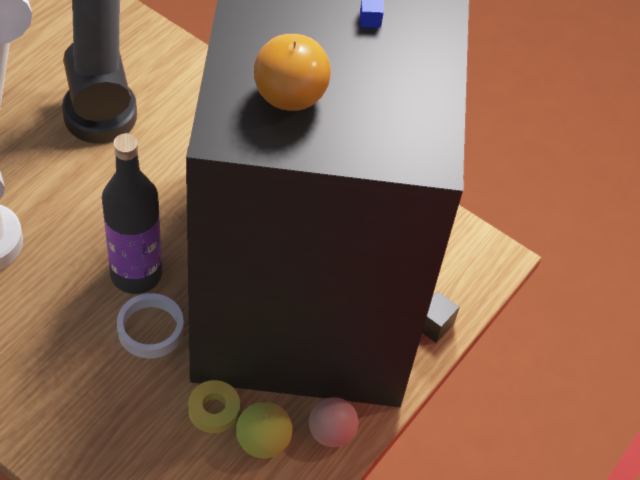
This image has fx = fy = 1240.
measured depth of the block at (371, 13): 1.4 m
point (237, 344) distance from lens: 1.6 m
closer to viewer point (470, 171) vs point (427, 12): point (427, 12)
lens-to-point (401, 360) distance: 1.6 m
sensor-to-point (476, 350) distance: 2.8 m
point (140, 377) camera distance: 1.7 m
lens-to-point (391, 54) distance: 1.4 m
